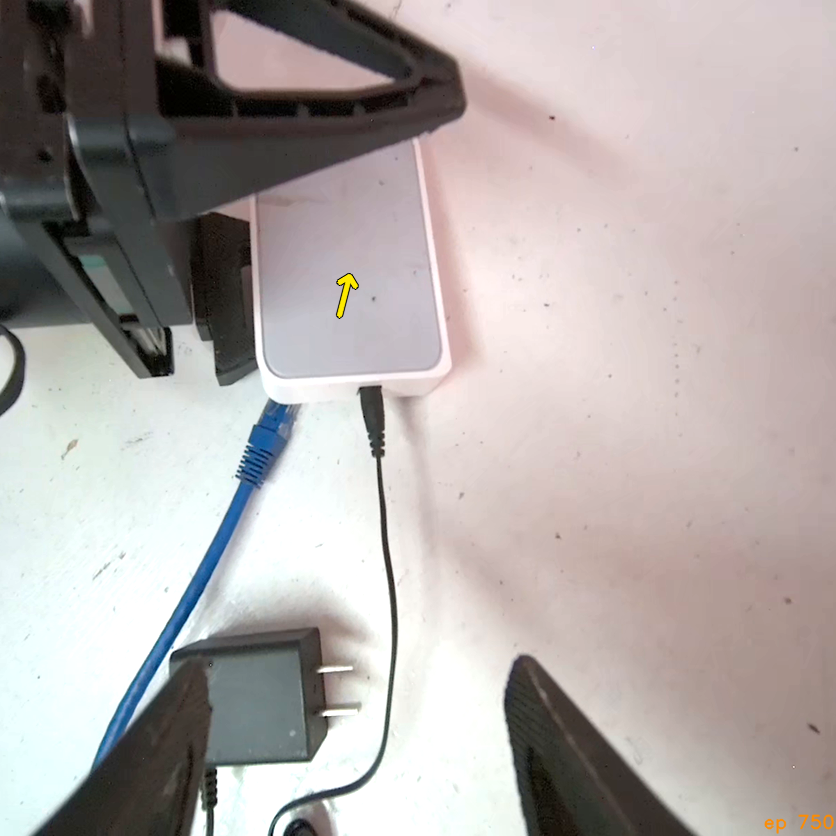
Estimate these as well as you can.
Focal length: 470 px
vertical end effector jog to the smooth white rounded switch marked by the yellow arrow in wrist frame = Up by 5.4 cm.
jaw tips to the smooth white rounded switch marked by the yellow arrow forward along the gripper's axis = 11.1 cm.
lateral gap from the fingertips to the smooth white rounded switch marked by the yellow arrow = Right by 0.2 cm.
